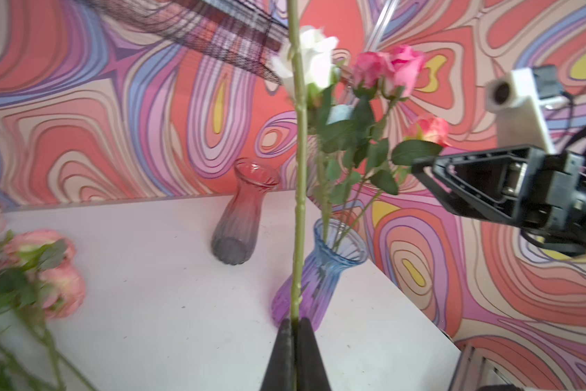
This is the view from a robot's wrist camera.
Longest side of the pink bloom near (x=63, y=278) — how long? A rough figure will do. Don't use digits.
Three inches
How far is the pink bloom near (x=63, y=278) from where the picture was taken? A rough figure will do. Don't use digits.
Thirteen inches
